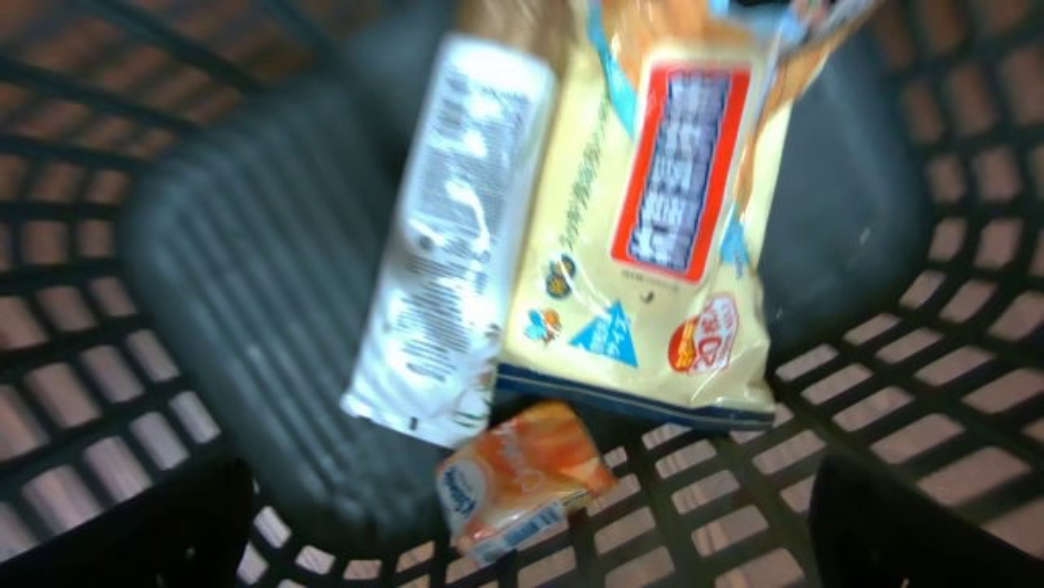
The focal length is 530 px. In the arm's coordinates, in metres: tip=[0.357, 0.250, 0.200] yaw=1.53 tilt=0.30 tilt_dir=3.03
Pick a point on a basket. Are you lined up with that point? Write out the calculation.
Basket: pixel (217, 301)
Spot straight below the gripper: (513, 311)
Gap right in the picture ≈ -0.153 m
Gap up in the picture ≈ 0.001 m
Picture right, in the arm's axes = (cos(yaw), sin(yaw)) = (cos(1.53), sin(1.53)) = (0.041, 0.999)
Picture up, in the arm's axes = (-sin(yaw), cos(yaw)) = (-0.999, 0.041)
Move = gap right × picture right + gap up × picture up = -0.153 × (0.041, 0.999) + 0.001 × (-0.999, 0.041) = (-0.007, -0.153) m
New position = tip + move = (0.357, 0.250) + (-0.007, -0.153) = (0.350, 0.097) m
Distance to move = √((-0.007)² + (-0.153)²) = 0.153 m
Lined up (within 0.02 m)? 0.153 ≥ 0.02, so no
